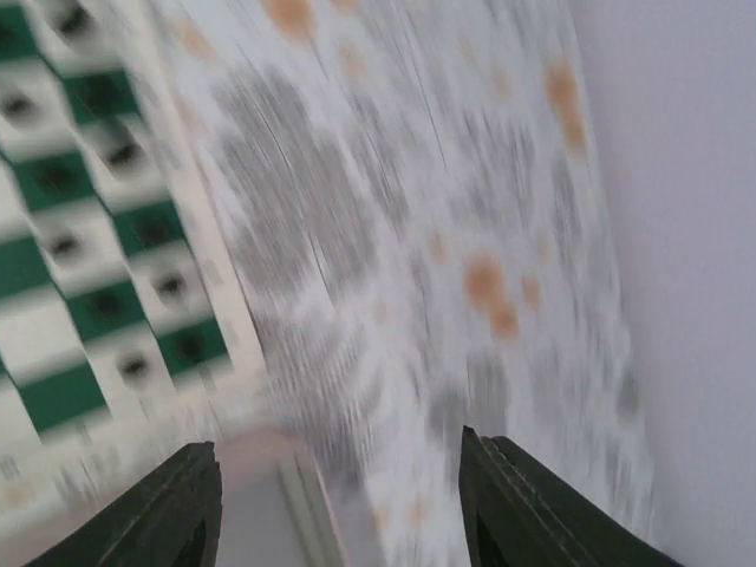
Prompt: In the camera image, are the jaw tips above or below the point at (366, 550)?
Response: above

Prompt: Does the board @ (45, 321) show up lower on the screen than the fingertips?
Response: no

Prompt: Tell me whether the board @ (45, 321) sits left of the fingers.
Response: yes

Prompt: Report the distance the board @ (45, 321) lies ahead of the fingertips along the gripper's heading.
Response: 16.0 cm

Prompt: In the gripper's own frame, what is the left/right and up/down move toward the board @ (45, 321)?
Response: 16.5 cm left and 6.1 cm down

